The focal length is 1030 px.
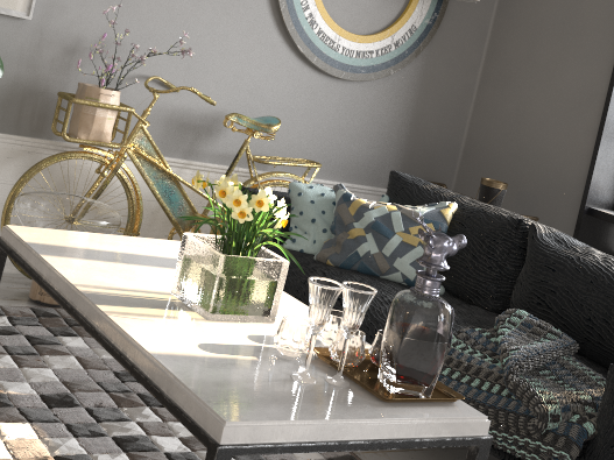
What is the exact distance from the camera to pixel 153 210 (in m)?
4.88

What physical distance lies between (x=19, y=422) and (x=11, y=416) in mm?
35

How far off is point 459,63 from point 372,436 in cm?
373

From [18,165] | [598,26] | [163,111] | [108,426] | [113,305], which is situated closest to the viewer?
[113,305]

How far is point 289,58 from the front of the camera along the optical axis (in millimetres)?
5058

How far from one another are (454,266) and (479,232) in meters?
0.17

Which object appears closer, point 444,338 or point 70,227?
point 444,338

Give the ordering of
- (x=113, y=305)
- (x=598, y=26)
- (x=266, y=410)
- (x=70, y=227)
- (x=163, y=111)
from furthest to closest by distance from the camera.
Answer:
(x=598, y=26) > (x=163, y=111) > (x=70, y=227) > (x=113, y=305) > (x=266, y=410)

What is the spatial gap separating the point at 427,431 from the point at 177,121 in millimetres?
2794

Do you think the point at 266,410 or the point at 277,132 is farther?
the point at 277,132

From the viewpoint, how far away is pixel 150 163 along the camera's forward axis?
4.59 meters

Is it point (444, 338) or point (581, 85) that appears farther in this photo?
point (581, 85)

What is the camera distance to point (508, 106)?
556 cm

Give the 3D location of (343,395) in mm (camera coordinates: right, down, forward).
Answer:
(80, 360, 2354)

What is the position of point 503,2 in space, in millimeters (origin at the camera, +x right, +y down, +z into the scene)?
(1103, -1263, 5639)

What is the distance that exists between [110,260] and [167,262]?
200mm

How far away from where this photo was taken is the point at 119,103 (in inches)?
173

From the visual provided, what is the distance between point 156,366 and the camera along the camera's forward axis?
7.49 ft

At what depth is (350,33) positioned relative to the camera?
517 cm

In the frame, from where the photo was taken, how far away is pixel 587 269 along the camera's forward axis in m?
3.67

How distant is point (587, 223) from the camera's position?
5083 mm

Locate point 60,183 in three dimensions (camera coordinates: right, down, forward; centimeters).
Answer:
(-109, -21, 460)

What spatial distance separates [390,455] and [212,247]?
1.08 metres
